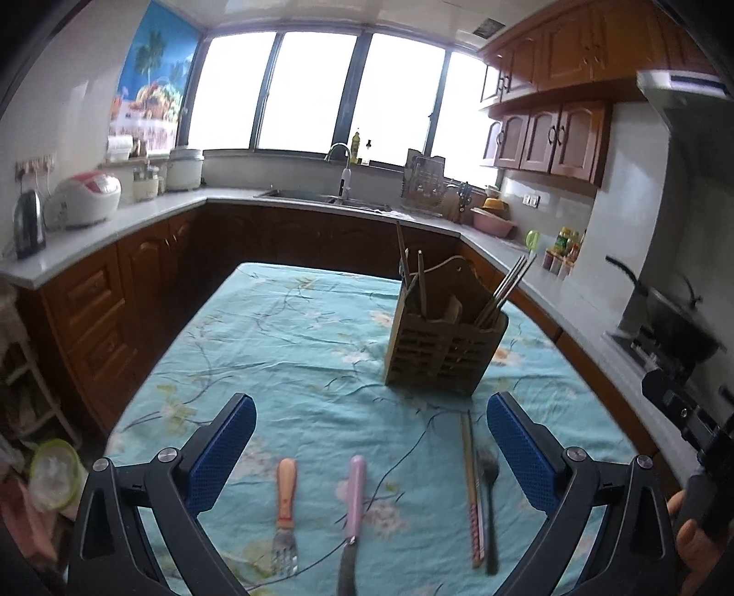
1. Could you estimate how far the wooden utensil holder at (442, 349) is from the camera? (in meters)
About 0.390 meters.
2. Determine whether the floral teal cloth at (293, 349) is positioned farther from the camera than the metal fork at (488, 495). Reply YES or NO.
YES
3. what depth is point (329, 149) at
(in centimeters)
It's roughly 171.4 centimeters from the lens.
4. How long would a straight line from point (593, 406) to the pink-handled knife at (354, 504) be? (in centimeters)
Somewhere around 49.5 centimeters.
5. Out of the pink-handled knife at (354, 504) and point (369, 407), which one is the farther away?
Point (369, 407), by depth.
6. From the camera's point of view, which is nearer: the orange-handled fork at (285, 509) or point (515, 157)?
The orange-handled fork at (285, 509), by the look of it.
